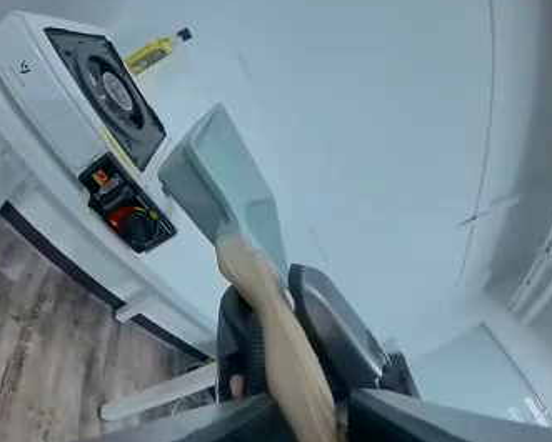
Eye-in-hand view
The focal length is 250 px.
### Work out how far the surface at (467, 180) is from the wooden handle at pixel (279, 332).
Around 1663 mm.

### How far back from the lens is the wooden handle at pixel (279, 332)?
Around 102 mm.

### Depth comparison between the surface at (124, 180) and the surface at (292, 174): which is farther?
The surface at (292, 174).

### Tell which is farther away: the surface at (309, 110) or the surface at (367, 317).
The surface at (367, 317).

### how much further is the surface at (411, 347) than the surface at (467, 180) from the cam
Around 944 mm.

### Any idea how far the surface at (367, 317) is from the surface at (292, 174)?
Around 1386 mm.

